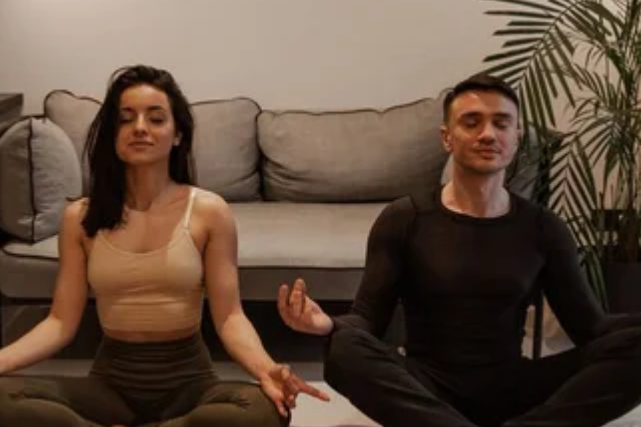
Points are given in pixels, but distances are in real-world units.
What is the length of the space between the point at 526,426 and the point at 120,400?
0.93 meters

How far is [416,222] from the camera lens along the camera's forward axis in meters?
2.70

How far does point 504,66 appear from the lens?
11.6 feet

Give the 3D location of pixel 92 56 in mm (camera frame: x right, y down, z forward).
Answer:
(-862, -594, 4288)

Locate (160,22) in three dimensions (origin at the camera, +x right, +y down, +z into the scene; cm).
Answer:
(-60, -72, 428)

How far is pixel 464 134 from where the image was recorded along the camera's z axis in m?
2.60

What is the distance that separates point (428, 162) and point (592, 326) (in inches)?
57.8

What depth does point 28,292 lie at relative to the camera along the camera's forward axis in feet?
11.3

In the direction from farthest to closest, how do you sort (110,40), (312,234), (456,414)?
1. (110,40)
2. (312,234)
3. (456,414)

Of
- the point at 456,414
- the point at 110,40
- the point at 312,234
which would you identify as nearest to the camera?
the point at 456,414

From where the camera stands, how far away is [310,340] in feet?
12.6

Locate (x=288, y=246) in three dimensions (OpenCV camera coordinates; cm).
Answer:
(-10, 10, 348)

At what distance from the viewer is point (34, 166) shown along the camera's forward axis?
11.4 ft

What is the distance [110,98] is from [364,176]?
5.28ft

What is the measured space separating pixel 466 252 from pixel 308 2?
190 centimetres

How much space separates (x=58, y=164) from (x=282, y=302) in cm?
143

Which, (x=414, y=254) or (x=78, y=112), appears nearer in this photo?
(x=414, y=254)

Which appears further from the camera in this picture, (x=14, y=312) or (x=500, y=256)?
(x=14, y=312)

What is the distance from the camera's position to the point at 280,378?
2.41 m

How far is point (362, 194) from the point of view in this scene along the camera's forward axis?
409 cm

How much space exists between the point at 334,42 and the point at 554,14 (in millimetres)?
845

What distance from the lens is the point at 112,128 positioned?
2603mm

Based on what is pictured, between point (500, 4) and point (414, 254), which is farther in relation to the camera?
point (500, 4)
